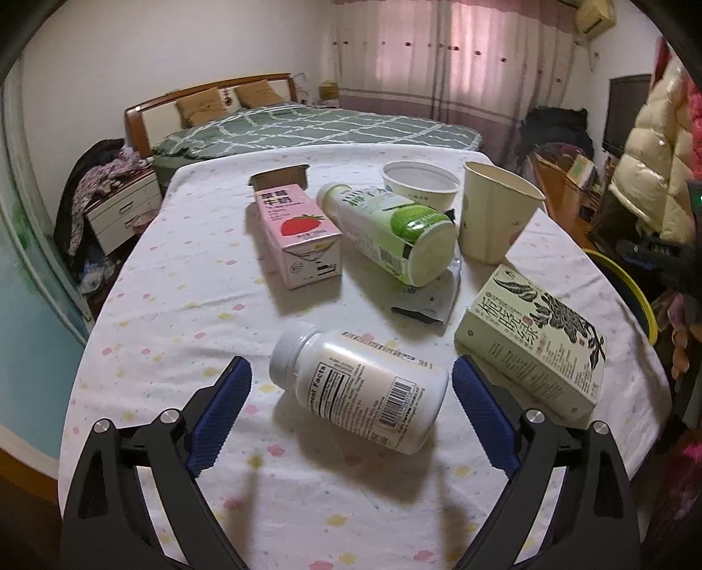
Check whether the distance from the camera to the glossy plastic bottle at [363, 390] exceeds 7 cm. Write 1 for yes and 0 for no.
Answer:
1
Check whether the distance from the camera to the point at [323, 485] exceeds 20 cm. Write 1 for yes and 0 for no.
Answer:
0
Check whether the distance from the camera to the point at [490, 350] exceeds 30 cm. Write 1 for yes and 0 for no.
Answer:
0
